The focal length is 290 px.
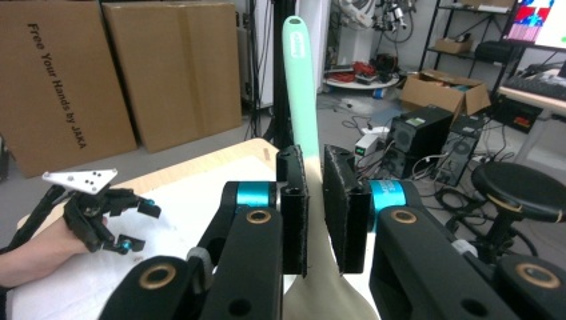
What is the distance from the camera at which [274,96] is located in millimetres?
1635

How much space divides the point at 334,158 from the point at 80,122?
2144 millimetres

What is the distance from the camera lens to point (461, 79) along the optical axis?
2.534 metres

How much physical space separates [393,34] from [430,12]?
1.431 feet

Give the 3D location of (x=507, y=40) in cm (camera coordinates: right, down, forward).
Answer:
(107.7, -57.3, 136.9)

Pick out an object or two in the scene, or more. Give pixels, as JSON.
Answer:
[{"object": "handle", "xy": [299, 74]}]

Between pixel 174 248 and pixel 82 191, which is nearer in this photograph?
pixel 82 191

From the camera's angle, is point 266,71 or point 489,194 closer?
point 489,194

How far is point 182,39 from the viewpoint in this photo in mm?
1809

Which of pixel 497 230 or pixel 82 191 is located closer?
pixel 82 191

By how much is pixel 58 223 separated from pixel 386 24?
3.124m

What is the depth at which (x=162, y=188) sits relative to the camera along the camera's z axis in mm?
658

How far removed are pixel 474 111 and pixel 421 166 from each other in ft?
3.363

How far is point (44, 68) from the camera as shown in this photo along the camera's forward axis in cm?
157.7

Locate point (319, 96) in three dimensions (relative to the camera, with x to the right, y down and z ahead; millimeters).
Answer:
(387, -655, 2958)

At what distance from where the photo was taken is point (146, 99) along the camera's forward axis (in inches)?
72.82

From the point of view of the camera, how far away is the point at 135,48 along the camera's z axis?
66.02 inches

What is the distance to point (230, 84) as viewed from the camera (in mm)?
2173
